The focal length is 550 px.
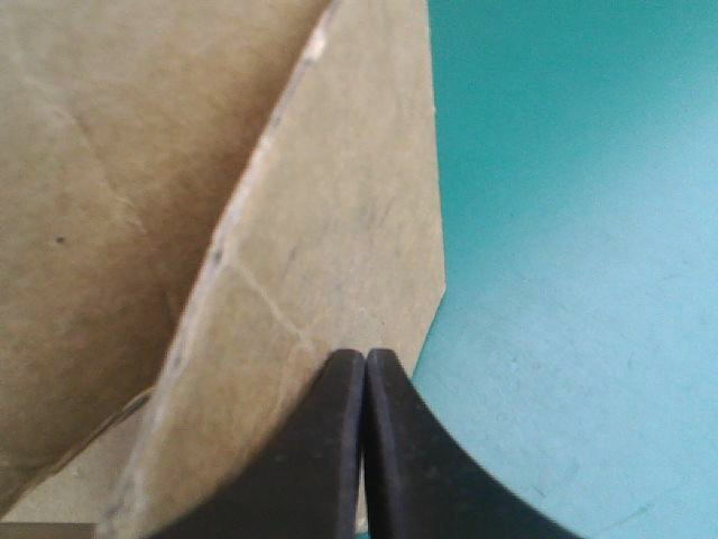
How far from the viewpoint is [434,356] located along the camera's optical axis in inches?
9.63

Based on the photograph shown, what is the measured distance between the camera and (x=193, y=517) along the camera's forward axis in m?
0.06

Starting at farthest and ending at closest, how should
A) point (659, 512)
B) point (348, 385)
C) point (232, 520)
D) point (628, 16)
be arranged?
point (628, 16)
point (659, 512)
point (348, 385)
point (232, 520)

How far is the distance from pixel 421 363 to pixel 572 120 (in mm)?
149

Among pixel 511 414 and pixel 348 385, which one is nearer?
pixel 348 385

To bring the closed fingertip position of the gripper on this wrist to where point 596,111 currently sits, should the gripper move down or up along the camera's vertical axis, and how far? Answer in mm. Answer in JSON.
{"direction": "up", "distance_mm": 100}

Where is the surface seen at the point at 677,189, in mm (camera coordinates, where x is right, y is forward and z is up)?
(151, 265, 26)

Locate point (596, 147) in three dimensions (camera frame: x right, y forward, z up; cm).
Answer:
(11.9, 27.9, 4.8)

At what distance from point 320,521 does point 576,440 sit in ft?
0.63

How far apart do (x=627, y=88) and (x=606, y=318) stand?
128 millimetres

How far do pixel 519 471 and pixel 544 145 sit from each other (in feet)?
0.51

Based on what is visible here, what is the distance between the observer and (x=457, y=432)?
0.23 m

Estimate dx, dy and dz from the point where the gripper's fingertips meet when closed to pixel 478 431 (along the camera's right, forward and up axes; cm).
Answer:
(4.8, 10.7, -4.5)

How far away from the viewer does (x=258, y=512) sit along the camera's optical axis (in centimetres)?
6.3

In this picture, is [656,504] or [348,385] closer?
[348,385]

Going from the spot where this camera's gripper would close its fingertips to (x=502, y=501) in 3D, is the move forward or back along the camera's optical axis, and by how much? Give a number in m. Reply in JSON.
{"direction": "back", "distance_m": 0.055}

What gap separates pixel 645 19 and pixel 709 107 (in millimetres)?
64

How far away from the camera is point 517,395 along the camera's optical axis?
23.3 cm

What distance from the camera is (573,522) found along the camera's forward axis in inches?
8.34

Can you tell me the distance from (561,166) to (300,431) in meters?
0.23

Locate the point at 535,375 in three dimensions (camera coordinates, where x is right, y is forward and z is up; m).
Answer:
(0.075, 0.236, -0.056)

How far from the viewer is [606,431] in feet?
0.73

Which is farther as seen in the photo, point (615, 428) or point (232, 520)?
point (615, 428)

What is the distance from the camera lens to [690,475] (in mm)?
214

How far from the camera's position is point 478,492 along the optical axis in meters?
0.07

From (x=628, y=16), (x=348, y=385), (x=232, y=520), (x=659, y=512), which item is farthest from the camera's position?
(x=628, y=16)

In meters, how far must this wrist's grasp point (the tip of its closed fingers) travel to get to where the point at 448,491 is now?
0.05
